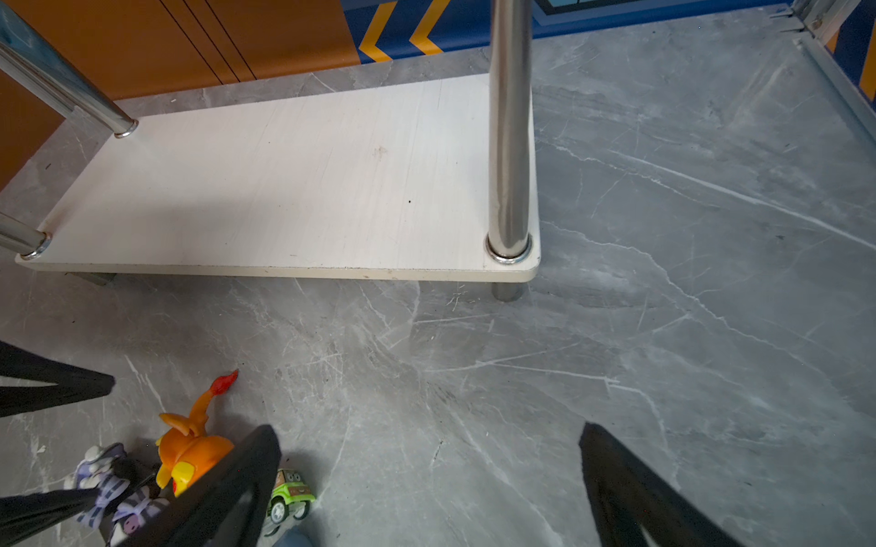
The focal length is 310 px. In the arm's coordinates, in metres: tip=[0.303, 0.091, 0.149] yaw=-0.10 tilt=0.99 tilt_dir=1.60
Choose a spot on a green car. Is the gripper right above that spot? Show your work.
Green car: at (293, 494)
Spot straight below the gripper: (469, 448)
Offset right in the image ≈ -0.115 m
Offset up in the image ≈ -0.026 m
Image right, in the arm's axes = (cos(yaw), sin(yaw)) = (cos(-0.10), sin(-0.10)) = (0.995, -0.100)
Image up, in the arm's axes = (-sin(yaw), cos(yaw)) = (0.100, 0.995)
Move = offset right × image right + offset up × image up = -0.115 × (0.995, -0.100) + (-0.026) × (0.100, 0.995) = (-0.117, -0.014) m
Goal = tip + move = (0.303, 0.091) + (-0.117, -0.014) = (0.186, 0.077) m
Length of the move = √((-0.117)² + (-0.014)²) = 0.118 m
Lined up (within 0.02 m)? 0.118 ≥ 0.02, so no
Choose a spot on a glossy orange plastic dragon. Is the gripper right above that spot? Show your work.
Glossy orange plastic dragon: at (193, 451)
Spot straight below the gripper: (469, 448)
Offset right in the image ≈ -0.191 m
Offset up in the image ≈ -0.003 m
Image right, in the arm's axes = (cos(yaw), sin(yaw)) = (cos(-0.10), sin(-0.10)) = (0.995, -0.100)
Image up, in the arm's axes = (-sin(yaw), cos(yaw)) = (0.100, 0.995)
Move = offset right × image right + offset up × image up = -0.191 × (0.995, -0.100) + (-0.003) × (0.100, 0.995) = (-0.190, 0.016) m
Goal = tip + move = (0.303, 0.091) + (-0.190, 0.016) = (0.113, 0.107) m
Length of the move = √((-0.190)² + 0.016²) = 0.191 m
Lined up (within 0.02 m)? 0.191 ≥ 0.02, so no
